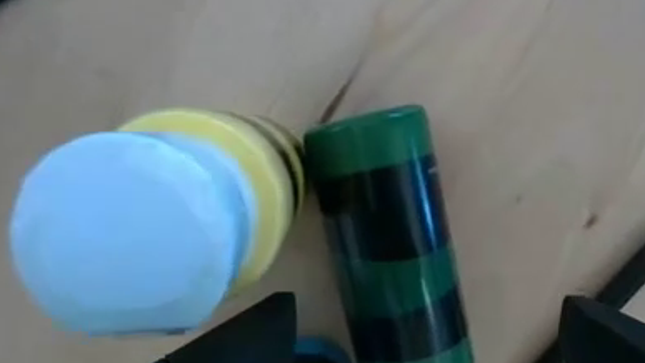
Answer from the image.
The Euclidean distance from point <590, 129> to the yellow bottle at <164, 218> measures 13.7 cm.
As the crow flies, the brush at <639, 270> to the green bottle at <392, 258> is 8.4 cm.
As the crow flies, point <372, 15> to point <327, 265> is 7.5 cm.
